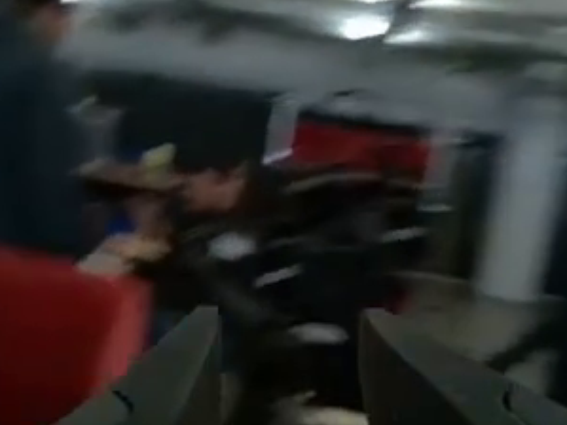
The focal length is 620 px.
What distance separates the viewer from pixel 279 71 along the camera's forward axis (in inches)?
212.44

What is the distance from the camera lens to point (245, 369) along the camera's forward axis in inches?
31.52

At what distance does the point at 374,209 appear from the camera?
0.658 meters

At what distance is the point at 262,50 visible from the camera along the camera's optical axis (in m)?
5.392

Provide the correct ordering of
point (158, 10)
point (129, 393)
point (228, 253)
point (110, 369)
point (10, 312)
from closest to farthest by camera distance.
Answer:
point (129, 393) < point (110, 369) < point (10, 312) < point (228, 253) < point (158, 10)

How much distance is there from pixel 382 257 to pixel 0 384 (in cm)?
41.9

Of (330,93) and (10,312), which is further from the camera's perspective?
(330,93)

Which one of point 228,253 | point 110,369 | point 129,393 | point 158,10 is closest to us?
point 129,393

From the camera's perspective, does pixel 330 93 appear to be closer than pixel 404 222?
No

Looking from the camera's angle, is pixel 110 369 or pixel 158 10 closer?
pixel 110 369

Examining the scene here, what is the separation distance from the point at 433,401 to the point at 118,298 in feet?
1.949

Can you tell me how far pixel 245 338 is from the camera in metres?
0.797

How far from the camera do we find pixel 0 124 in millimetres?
1142

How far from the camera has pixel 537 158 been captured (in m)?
5.352

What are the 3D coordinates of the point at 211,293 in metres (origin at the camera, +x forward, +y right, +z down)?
(0.906, -0.109, 0.120)

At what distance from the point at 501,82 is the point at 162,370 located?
5.766 m

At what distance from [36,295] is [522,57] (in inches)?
216.74

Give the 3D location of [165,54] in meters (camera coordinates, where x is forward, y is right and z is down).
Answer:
(5.322, -1.031, -1.372)

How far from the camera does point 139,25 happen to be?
531.2 cm

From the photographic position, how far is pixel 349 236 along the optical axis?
64.4 cm

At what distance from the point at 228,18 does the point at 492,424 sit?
5.596 m

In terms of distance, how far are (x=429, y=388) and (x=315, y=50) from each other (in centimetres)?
551.9

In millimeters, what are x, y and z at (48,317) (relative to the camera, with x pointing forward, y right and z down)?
(623, -247, 110)
